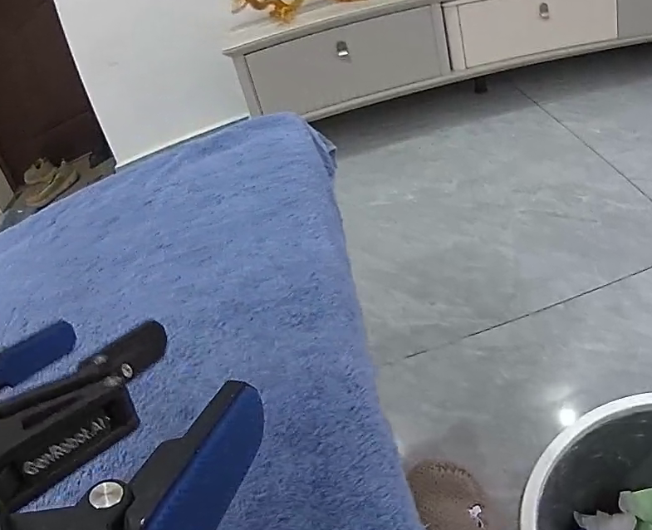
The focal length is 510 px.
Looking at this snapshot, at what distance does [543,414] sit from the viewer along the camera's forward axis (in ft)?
2.273

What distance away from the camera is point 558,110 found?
1375 millimetres

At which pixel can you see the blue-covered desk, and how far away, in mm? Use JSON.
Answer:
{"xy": [193, 257], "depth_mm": 422}

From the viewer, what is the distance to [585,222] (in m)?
0.976

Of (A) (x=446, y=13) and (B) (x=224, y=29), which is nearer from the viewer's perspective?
(A) (x=446, y=13)

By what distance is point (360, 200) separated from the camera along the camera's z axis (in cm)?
128.7

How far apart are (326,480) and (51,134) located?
8.782ft

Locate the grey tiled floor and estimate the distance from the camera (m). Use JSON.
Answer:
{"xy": [626, 189], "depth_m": 1.013}

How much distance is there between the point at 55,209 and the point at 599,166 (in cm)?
115.3

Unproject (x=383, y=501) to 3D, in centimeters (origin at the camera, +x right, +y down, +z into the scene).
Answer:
(2.1, 10.9, 21.8)

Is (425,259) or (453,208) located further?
(453,208)

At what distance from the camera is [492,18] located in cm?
135.2

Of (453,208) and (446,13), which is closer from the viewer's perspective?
(453,208)

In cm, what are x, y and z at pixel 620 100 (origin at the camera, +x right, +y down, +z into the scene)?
(88.2, -51.3, 132.8)

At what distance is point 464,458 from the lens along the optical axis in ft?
2.256

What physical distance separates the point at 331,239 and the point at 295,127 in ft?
0.715

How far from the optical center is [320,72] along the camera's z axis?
4.658 feet

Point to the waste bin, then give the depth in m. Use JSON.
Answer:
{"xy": [643, 515], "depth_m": 0.421}

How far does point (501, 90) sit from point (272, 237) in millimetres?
1446

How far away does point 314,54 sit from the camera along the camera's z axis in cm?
138.6
